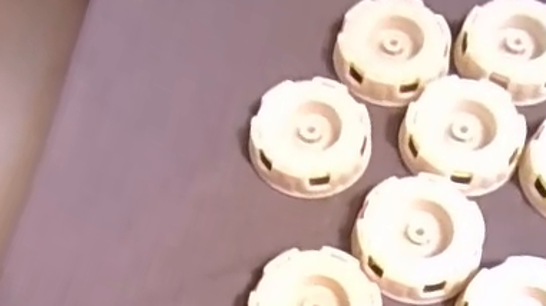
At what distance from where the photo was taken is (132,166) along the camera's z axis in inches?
16.93

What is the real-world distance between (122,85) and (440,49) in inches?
6.92

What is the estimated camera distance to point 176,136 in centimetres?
43.9

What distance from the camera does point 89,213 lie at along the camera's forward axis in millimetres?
414

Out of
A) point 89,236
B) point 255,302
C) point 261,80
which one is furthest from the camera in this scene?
point 261,80

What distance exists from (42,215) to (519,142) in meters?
0.245

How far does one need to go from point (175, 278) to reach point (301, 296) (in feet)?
0.212

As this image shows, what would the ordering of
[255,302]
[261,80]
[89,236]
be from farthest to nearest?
[261,80]
[89,236]
[255,302]

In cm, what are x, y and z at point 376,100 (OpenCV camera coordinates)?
(5.6, -2.8, 44.2)

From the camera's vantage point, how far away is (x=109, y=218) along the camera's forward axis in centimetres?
41.3

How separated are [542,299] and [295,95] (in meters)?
0.163

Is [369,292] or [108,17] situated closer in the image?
[369,292]

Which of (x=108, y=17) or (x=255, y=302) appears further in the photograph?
(x=108, y=17)

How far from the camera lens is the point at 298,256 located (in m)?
0.380

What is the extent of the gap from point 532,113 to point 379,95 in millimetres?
85

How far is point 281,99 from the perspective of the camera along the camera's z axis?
0.429m

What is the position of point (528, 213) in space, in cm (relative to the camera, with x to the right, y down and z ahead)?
(13.2, 3.2, 41.2)

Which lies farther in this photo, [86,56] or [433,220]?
[86,56]

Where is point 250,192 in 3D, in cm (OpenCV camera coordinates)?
(-1.2, 2.1, 42.3)

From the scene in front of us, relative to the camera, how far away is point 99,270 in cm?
39.7

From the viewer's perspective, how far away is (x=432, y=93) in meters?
0.430

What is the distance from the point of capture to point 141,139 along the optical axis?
0.440 metres

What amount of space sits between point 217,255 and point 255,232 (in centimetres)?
2.3
